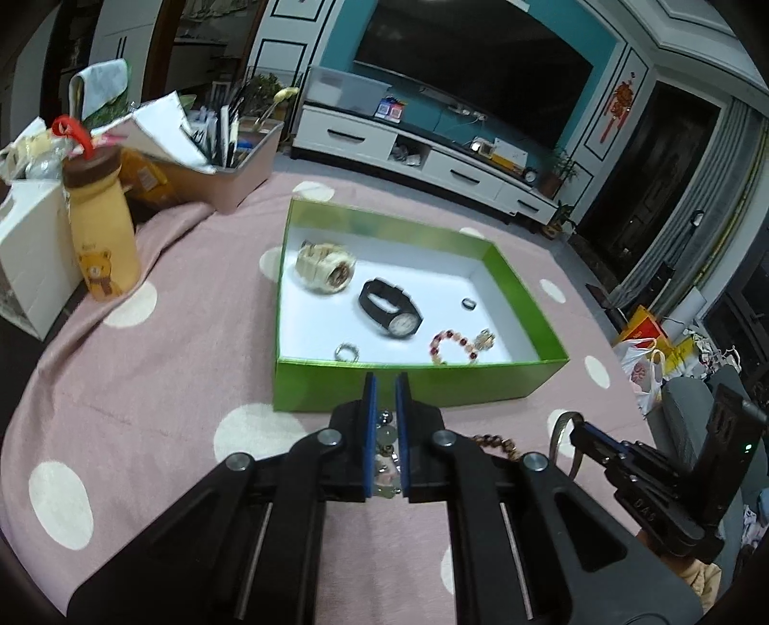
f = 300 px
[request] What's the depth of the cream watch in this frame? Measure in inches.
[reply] 11.2
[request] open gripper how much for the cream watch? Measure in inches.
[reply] 2.4
